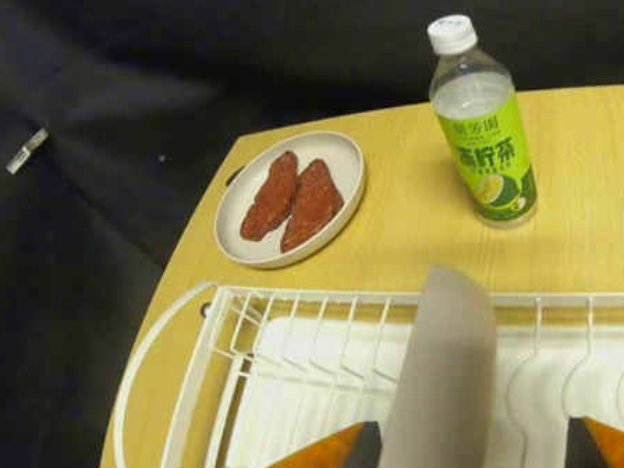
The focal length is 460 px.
### What is the distance between the camera and the surface at <614, 364> (meters)? Just the number.
0.248

### How far is the surface at <556, 240> from the surface at <438, 0> (meters)? Just the number.
0.344

### If you measured straight from the surface at <141, 192> to the surface at <614, 364> with a ruler, what would you get (meters)? Just the number.
0.852

### Tell me the distance from the camera to the surface at <178, 371>. [meters] Just the number.
0.482

